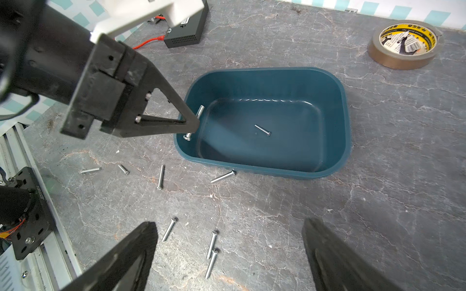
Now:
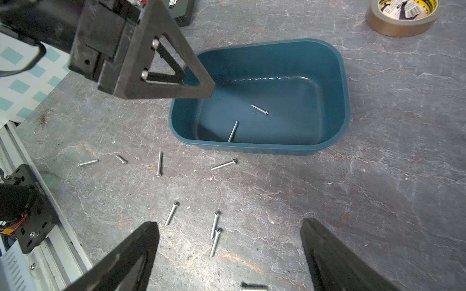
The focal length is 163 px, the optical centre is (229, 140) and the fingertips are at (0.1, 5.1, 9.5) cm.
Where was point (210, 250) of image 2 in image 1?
[206, 271]
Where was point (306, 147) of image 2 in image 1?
[307, 173]
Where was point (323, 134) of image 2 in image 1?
[324, 160]
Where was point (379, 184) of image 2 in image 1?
[379, 215]
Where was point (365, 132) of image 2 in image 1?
[366, 160]
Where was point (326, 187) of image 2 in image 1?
[325, 214]
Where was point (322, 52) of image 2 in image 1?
[324, 81]
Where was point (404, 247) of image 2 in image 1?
[404, 283]
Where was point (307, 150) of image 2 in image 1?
[308, 177]
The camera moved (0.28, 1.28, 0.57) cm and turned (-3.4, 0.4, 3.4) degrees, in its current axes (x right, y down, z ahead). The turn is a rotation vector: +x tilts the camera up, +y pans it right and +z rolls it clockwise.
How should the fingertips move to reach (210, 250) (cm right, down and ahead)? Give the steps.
Same point in image 1: (206, 271)
Lens distortion: small
With the camera's turn undone = (206, 271) rotated by (3.4, -0.4, -3.4) degrees = (213, 257)
Parallax in y = 257 - 250 = 7 px, too small to triangulate
Depth ≈ 23.5 cm
Right of the camera ≈ -2.7 cm
Down from the camera ≈ 14.8 cm
From the fingertips = (right, down, depth) - fingertips = (-2.7, 14.8, 23.5) - (0.1, 5.1, 9.5) = (-2.8, 9.7, 14.0) cm
Between the fingers? no
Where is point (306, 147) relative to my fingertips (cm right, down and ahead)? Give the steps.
Same point in image 1: (307, 173)
Lens distortion: small
With the camera's turn undone = (307, 173) rotated by (3.4, -0.4, -3.4) degrees = (306, 158)
Parallax in y = 158 - 147 = 11 px
Pixels from centre = 158 - 140 = 18 px
Depth = (focal length · move down - pixels from centre · move ahead) / parallax = (163 · 1.28 - 18 · 0.57) / 11 = (208.64 - 10.26) / 11 = 198.38 / 11 = 18.0 cm
Right of the camera ≈ 8.5 cm
Down from the camera ≈ 0.6 cm
From the fingertips = (right, down, depth) - fingertips = (8.5, 0.6, 18.0) - (0.1, 5.1, 9.5) = (8.4, -4.5, 8.5) cm
Between the fingers? no
